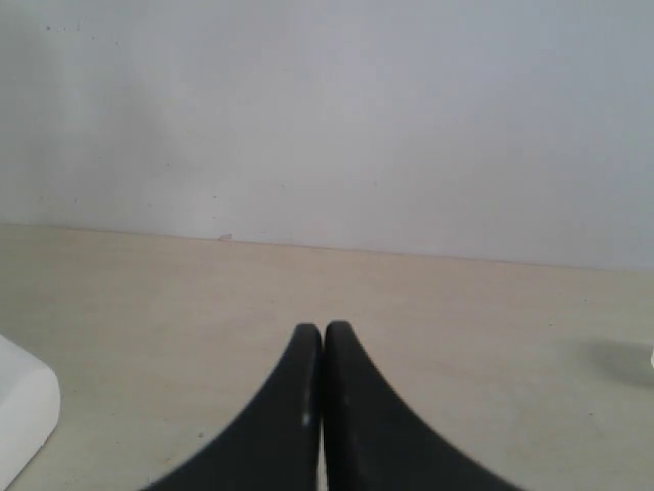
Q: Which one is deeper in the image, the surface at (316, 129) or the surface at (298, 364)?
A: The surface at (316, 129).
Q: Hey, which is nearer the camera, the surface at (245, 462) or the surface at (129, 302)?
A: The surface at (245, 462).
Q: I need to know if the surface at (160, 329) is closer than 30cm to the camera. Answer yes or no.
A: No.
Q: Depth of the surface at (579, 117) from the viewer? Measure in cm. Roughly is fine.
A: 63cm.
Q: How far off is the surface at (426, 241) from whoever took this picture? Measure in cm. Roughly is fine.
A: 72cm.
